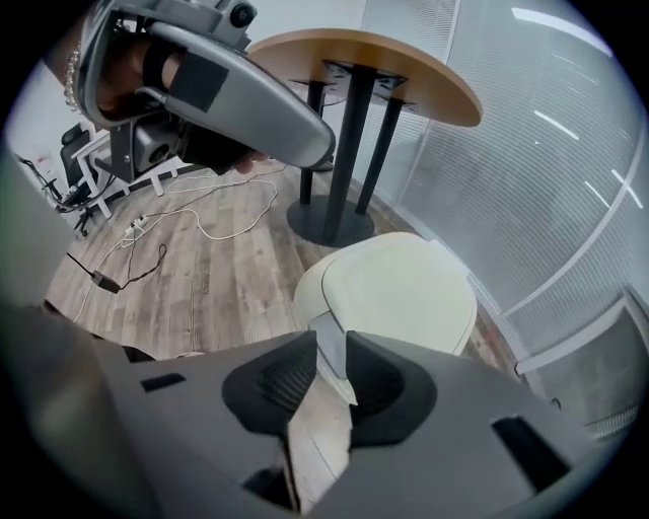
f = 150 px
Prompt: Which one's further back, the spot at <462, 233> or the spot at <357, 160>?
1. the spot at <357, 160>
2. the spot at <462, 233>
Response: 1

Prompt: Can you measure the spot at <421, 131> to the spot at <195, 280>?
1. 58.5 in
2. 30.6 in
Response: 1

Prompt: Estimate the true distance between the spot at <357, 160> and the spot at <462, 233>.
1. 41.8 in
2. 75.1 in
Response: 1

